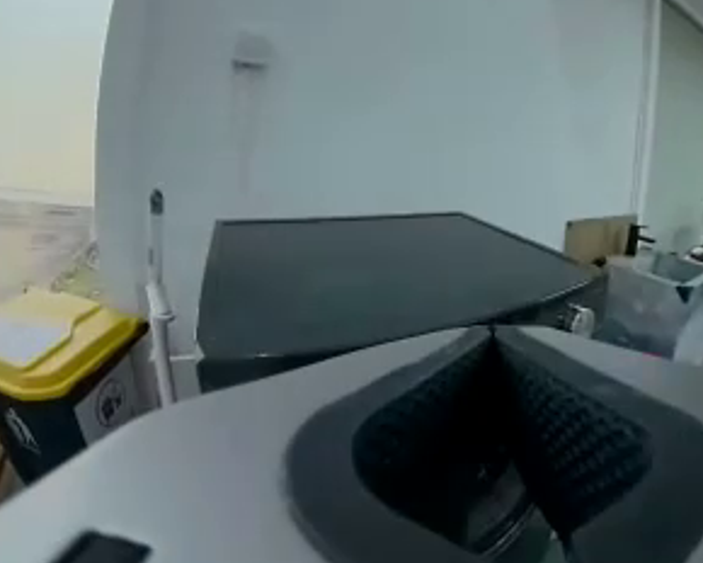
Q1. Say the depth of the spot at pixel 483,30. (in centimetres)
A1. around 96.9cm

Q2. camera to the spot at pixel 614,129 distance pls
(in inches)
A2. around 52.6in

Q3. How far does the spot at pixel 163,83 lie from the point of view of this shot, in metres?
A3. around 0.829m

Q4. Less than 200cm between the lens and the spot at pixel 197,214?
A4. yes

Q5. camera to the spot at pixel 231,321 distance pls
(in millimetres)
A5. around 399mm

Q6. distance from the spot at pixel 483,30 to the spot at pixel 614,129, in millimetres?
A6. around 935mm

